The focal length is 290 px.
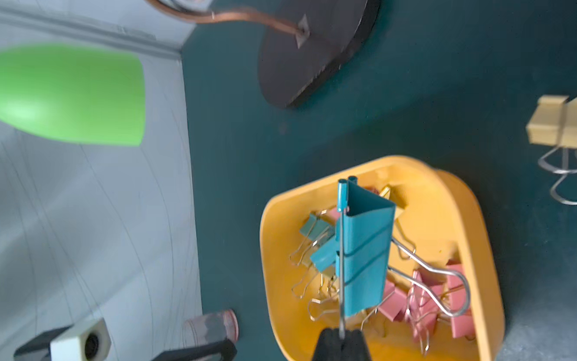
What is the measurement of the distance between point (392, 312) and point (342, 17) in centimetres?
28.1

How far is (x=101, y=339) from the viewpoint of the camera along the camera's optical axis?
26.2 centimetres

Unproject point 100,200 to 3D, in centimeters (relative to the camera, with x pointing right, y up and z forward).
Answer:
(-39.0, -3.9, 68.8)

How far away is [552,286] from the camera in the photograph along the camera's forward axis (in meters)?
0.169

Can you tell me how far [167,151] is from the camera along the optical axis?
2.509ft

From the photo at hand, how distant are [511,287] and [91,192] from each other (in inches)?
29.57

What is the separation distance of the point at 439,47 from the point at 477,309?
0.193m

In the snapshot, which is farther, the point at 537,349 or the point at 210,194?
the point at 210,194

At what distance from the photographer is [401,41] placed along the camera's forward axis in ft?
0.864

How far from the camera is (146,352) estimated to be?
70.1cm

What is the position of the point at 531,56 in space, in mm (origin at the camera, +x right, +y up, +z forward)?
(167, 80, 178)

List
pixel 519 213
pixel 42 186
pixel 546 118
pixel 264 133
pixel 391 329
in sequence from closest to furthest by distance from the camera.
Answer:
1. pixel 546 118
2. pixel 519 213
3. pixel 391 329
4. pixel 264 133
5. pixel 42 186

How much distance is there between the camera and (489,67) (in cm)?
20.1

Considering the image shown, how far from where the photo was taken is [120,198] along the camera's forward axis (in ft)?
2.319

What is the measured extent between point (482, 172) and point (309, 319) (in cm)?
24.2

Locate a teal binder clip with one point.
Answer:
(364, 255)

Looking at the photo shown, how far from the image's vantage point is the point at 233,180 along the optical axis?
0.557 meters

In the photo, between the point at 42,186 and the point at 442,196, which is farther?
the point at 42,186
